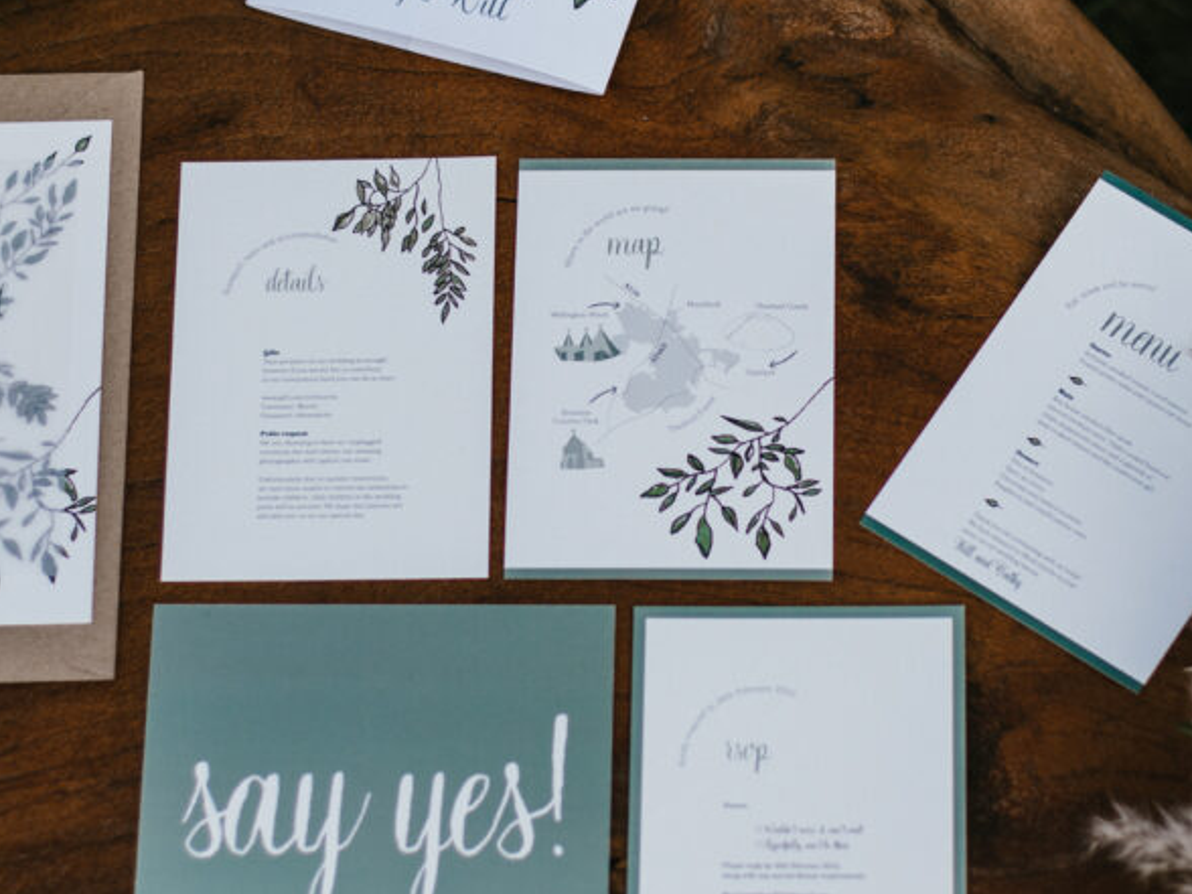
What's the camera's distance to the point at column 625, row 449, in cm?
Its depth is about 79.2 cm.
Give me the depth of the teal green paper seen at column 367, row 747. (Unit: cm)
77.3 cm from the camera.
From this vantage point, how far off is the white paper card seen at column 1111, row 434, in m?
Looks like 0.788 m.
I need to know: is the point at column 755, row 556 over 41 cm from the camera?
Yes
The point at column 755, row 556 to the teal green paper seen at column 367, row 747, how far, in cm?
Just about 13.7 cm.
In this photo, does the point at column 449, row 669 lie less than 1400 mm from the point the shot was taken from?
Yes
